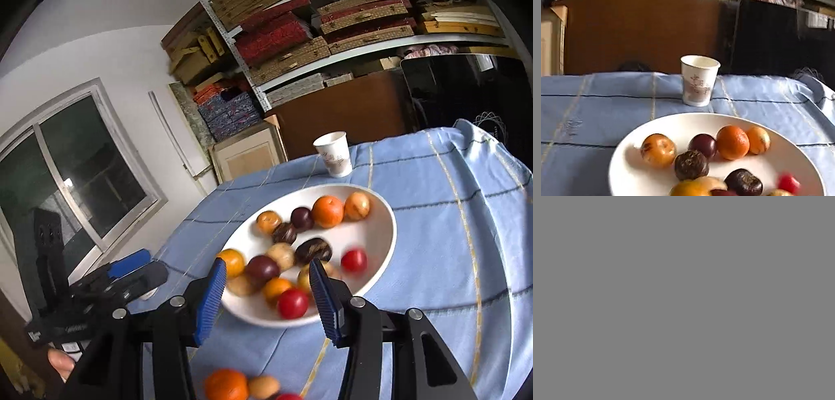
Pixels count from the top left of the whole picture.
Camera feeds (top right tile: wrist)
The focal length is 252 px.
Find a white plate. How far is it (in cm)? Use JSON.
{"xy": [635, 146], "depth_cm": 31.4}
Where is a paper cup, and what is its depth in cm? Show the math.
Position in the image: (699, 80)
Edge pixels: (682, 81), (715, 81)
Apparent size = 715 − 682 = 33 px
Real size ≈ 6.1 cm
Distance from the camera = focal length × real size ÷ apparent size = 252 × 6.1 ÷ 33 = 46.6 cm
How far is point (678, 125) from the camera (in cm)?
36.8
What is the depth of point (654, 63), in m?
1.235
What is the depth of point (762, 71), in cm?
127.0
